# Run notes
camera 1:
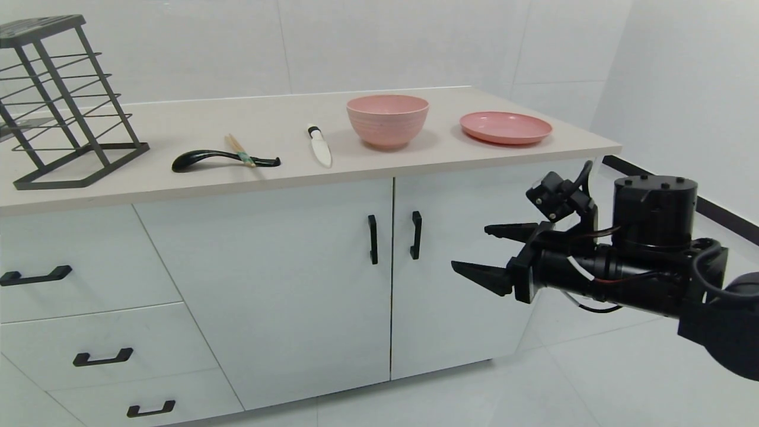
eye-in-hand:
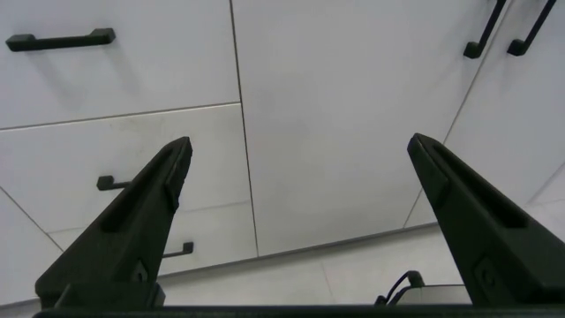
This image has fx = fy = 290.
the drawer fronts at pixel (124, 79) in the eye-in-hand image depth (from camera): 0.37 m
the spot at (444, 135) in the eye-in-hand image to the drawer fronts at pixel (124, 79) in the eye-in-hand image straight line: 0.56 m
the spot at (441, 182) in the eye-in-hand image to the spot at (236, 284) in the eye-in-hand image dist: 0.75 m
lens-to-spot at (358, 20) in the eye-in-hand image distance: 0.38 m
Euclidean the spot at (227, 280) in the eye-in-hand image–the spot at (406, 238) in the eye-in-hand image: 0.53 m
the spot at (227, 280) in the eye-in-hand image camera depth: 0.78 m
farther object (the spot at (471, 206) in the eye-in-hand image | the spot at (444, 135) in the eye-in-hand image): The spot at (444, 135) in the eye-in-hand image
